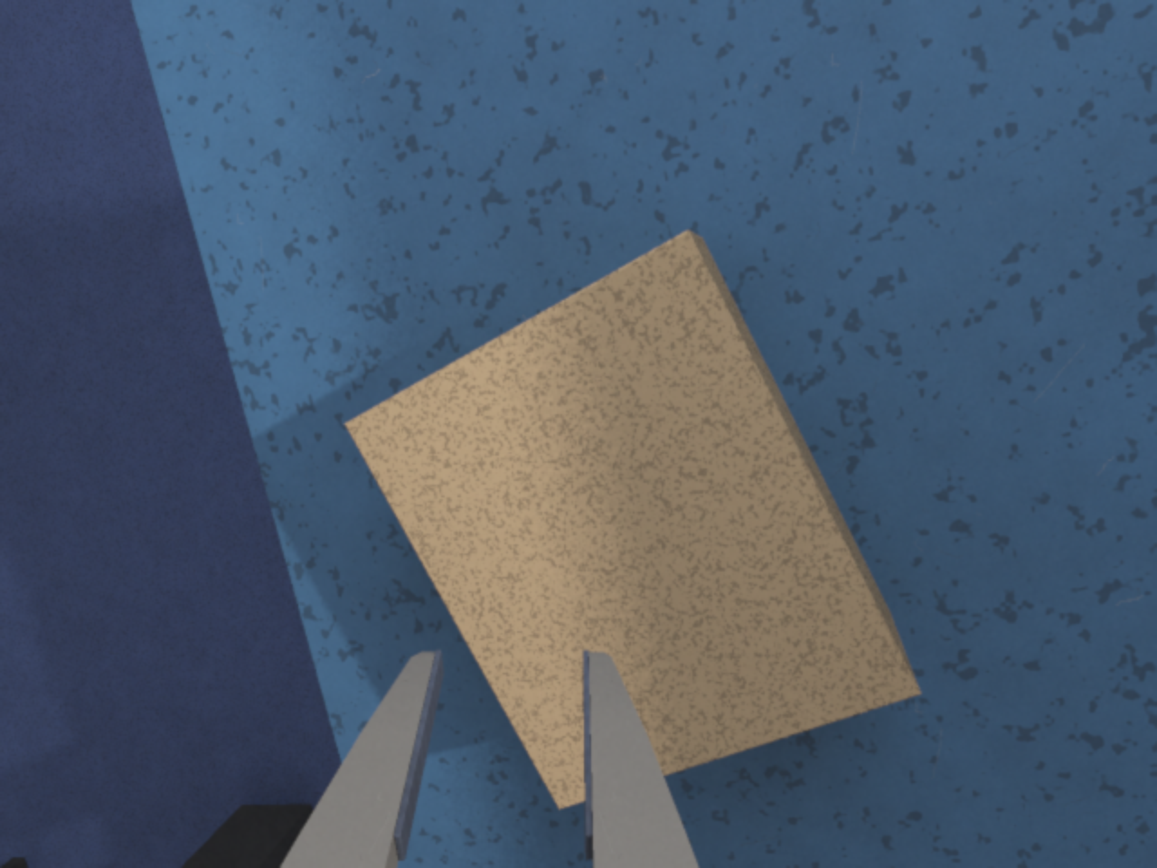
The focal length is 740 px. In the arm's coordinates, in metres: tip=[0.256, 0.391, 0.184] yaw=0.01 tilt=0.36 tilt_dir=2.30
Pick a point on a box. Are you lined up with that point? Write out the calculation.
Box: pixel (637, 525)
Spot straight below the gripper: (631, 473)
Offset right in the image ≈ 0.002 m
Offset up in the image ≈ -0.017 m
Image right, in the arm's axes = (cos(yaw), sin(yaw)) = (cos(0.01), sin(0.01)) = (1.000, 0.010)
Image up, in the arm's axes = (-sin(yaw), cos(yaw)) = (-0.010, 1.000)
Move = offset right × image right + offset up × image up = 0.002 × (1.000, 0.010) + (-0.017) × (-0.010, 1.000) = (0.002, -0.017) m
Goal = tip + move = (0.256, 0.391) + (0.002, -0.017) = (0.258, 0.374) m
Length of the move = √(0.002² + (-0.017)²) = 0.017 m
Lined up (within 0.02 m)? 0.017 < 0.02, so yes
